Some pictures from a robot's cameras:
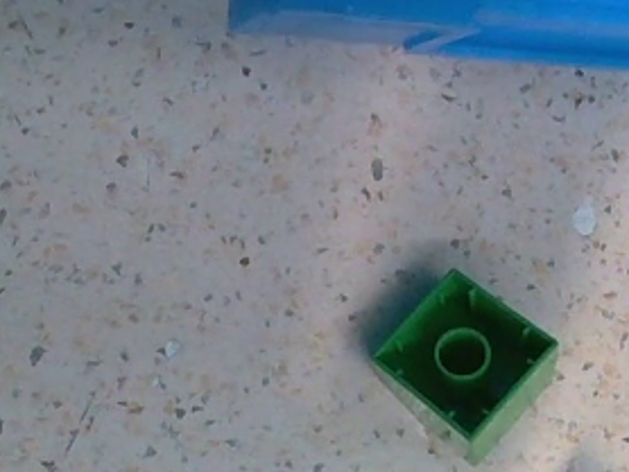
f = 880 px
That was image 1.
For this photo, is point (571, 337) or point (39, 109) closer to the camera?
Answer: point (39, 109)
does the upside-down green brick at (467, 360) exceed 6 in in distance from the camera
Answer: Yes.
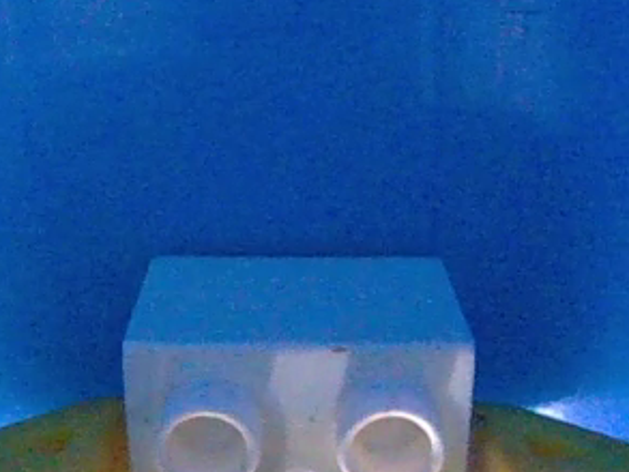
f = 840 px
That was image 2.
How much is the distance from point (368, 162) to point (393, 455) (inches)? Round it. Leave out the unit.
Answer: 1
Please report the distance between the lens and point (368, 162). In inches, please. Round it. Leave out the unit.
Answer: 3
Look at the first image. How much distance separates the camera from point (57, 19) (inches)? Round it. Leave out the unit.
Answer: 8
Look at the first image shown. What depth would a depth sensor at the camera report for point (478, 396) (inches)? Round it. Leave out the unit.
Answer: 8
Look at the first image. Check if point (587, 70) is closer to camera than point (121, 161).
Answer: No.
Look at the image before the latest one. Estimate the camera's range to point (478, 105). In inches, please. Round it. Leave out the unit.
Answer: 9
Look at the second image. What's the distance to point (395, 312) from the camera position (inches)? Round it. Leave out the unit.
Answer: 3
